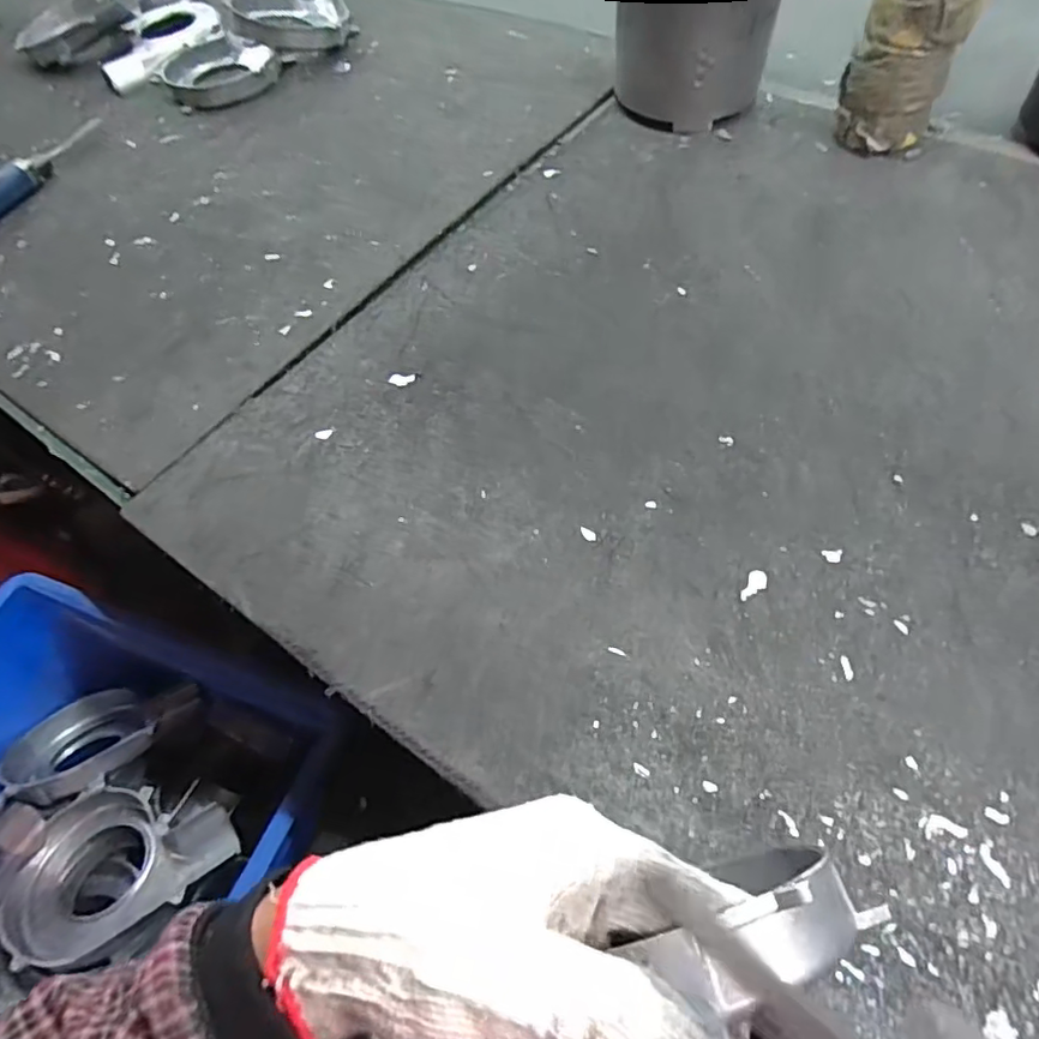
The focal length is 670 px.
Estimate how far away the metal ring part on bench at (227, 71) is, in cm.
88.9
